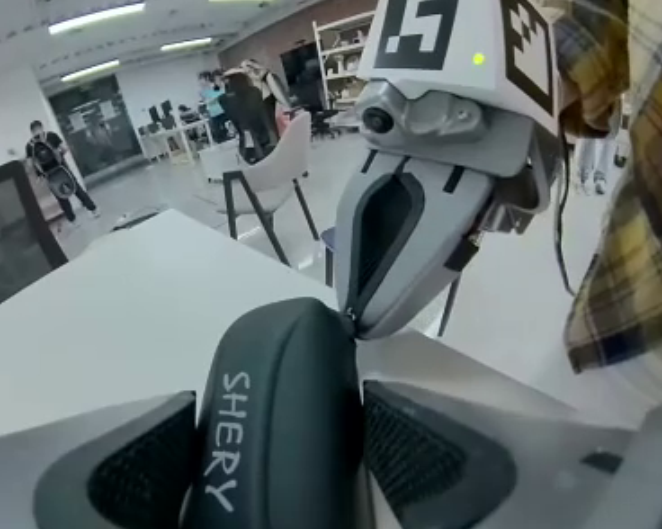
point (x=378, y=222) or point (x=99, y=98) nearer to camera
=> point (x=378, y=222)
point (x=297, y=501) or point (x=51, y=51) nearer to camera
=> point (x=297, y=501)
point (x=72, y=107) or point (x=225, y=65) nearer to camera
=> point (x=72, y=107)
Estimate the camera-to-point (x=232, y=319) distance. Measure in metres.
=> ~0.20 m
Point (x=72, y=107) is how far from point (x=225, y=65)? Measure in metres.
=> ~3.32 m
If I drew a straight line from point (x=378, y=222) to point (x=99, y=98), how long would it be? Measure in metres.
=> ~6.50 m
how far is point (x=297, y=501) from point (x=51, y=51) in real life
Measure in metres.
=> ~6.18 m
